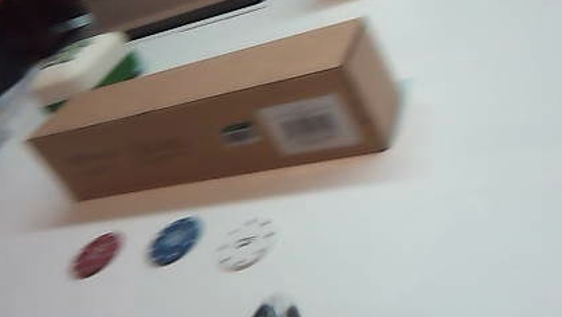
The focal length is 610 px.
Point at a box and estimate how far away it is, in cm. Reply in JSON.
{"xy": [310, 97], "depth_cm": 38.1}
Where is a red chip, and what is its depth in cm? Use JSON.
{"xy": [99, 251], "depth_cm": 43.1}
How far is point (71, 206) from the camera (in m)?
0.51
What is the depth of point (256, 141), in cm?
41.5
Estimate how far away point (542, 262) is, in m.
0.27
